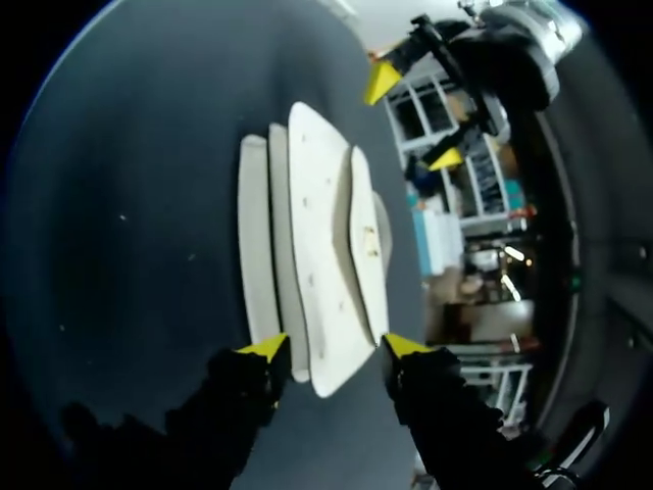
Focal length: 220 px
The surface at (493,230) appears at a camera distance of 240.4 centimetres.
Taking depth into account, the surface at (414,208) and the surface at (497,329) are 337.7 centimetres apart.
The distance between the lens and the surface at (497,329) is 330.8 centimetres.
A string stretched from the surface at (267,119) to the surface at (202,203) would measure 11.5 centimetres.
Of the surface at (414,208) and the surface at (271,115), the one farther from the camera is the surface at (414,208).
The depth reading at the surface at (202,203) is 12.8 centimetres.
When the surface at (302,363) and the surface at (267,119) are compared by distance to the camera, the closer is the surface at (302,363).
